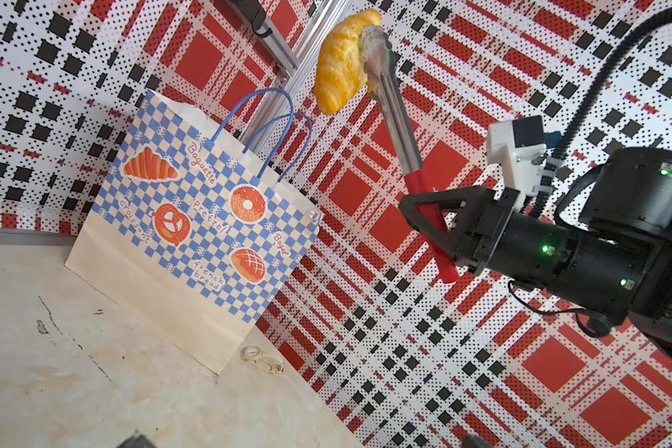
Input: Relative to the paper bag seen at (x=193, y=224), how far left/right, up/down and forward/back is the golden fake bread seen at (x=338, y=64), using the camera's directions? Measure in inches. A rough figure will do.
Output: Right by 7 inches, up by 7 inches and back by 2 inches
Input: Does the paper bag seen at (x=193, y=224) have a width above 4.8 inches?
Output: Yes
